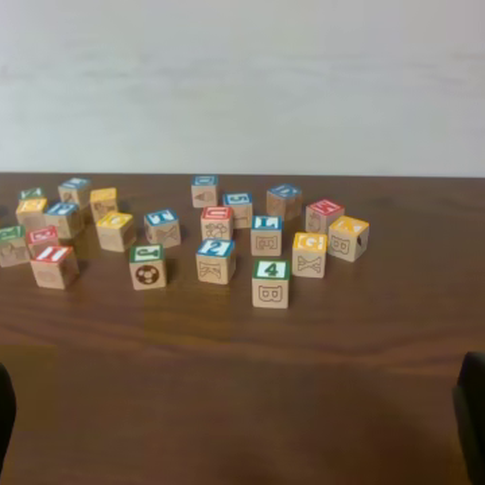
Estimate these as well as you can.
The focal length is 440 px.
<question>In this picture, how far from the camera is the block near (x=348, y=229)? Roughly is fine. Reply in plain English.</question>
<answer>Around 0.42 metres.</answer>
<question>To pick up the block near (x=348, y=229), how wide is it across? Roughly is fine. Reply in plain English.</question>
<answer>roughly 0.04 metres</answer>
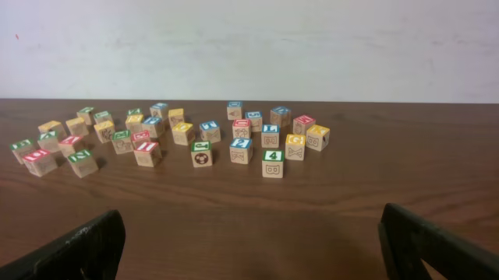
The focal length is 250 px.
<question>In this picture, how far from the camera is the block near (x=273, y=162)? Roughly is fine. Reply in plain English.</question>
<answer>Around 0.36 metres.</answer>
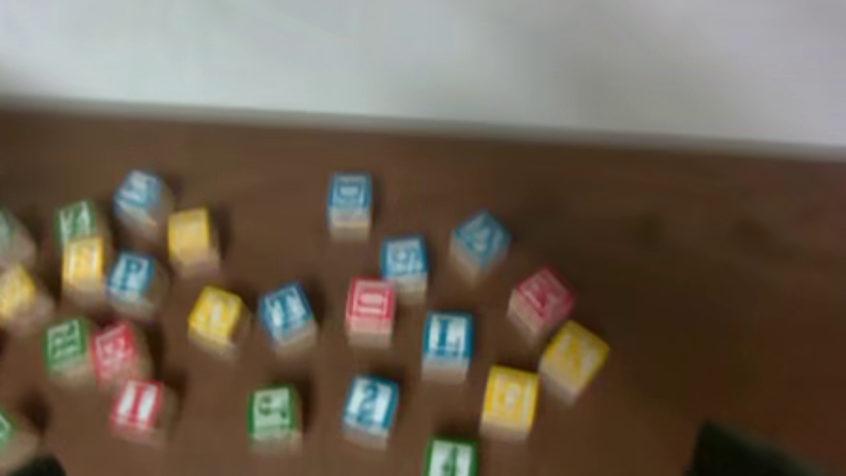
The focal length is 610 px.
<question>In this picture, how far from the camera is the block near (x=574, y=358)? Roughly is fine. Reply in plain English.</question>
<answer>Around 0.38 metres.</answer>
